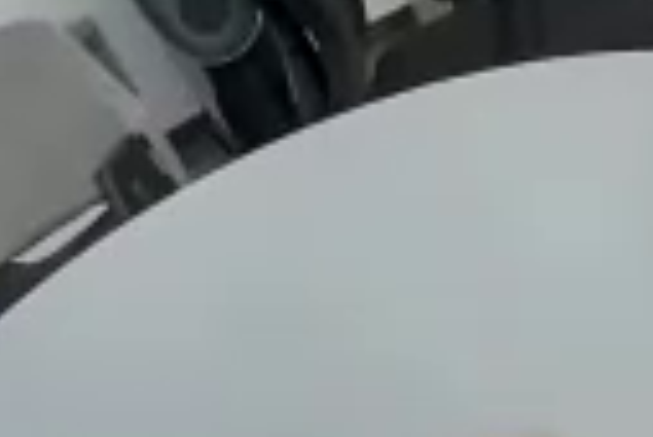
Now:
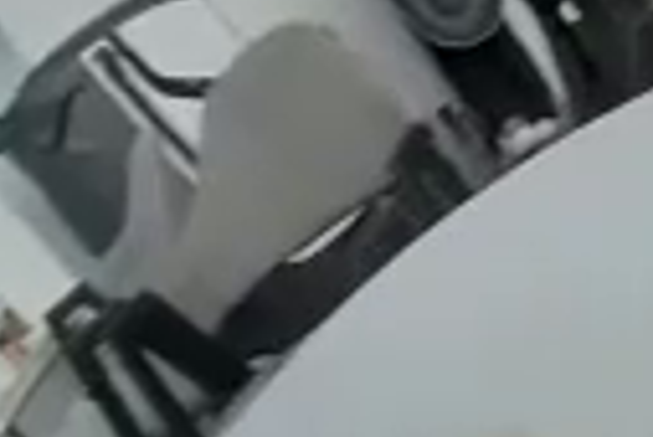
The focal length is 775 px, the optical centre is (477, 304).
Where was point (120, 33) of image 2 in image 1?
out of view
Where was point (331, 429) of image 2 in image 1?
out of view
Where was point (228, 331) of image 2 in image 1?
out of view
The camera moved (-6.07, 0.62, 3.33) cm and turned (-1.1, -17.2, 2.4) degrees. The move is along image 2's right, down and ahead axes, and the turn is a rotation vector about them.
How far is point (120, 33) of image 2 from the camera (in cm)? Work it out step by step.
Same point in image 1: out of view, so can't triangulate
Depth ~ 178.9 cm
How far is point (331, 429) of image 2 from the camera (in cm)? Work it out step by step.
Same point in image 1: out of view, so can't triangulate
Depth ~ 33.6 cm
